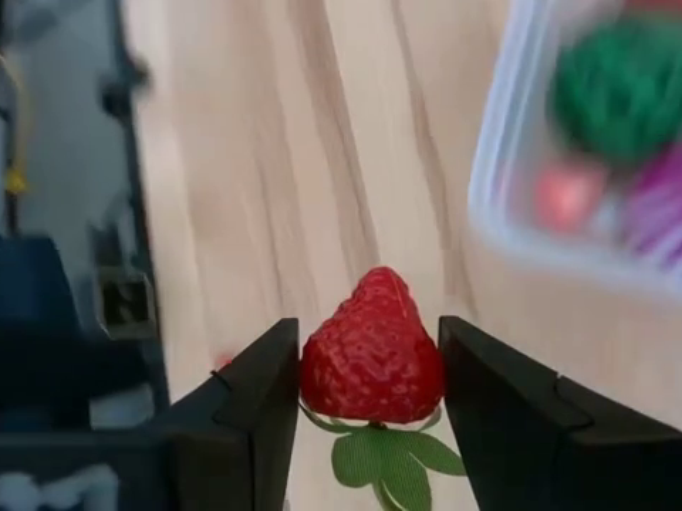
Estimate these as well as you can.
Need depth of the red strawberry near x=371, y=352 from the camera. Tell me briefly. About 88 mm.
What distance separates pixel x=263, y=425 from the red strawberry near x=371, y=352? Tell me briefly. ~29 mm
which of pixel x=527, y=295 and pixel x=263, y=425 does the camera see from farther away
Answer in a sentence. It would be pixel x=527, y=295.
